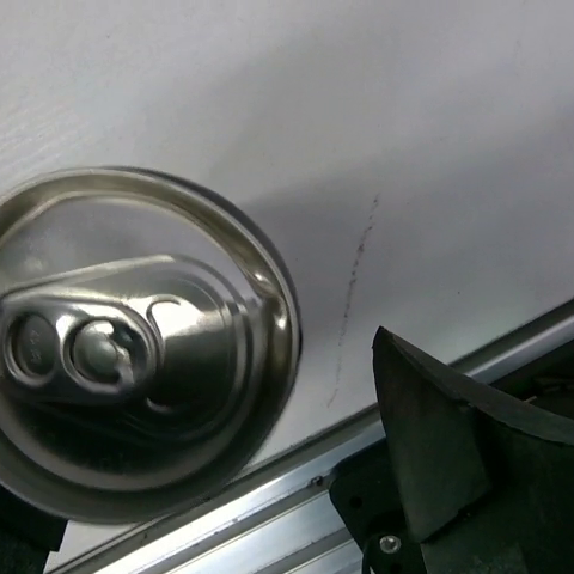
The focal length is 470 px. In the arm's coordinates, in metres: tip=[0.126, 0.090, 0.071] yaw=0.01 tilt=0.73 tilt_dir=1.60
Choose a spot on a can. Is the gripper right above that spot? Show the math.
Can: at (116, 335)
Going straight down, the gripper lands at: (250, 303)
Offset right in the picture ≈ -0.018 m
Offset up in the picture ≈ 0.019 m (measured parallel to the ground, though from here the point appears below the landing spot)
Picture right, in the arm's axes = (cos(yaw), sin(yaw)) = (cos(0.01), sin(0.01)) = (1.000, 0.010)
Picture up, in the arm's axes = (-sin(yaw), cos(yaw)) = (-0.010, 1.000)
Move = offset right · picture right + offset up · picture up = -0.018 · (1.000, 0.010) + 0.019 · (-0.010, 1.000) = (-0.018, 0.019) m
Goal = tip + move = (0.126, 0.090) + (-0.018, 0.019) = (0.108, 0.109) m
Length of the move = √((-0.018)² + 0.019²) = 0.026 m
Lined up (within 0.02 m)? 0.026 ≥ 0.02, so no
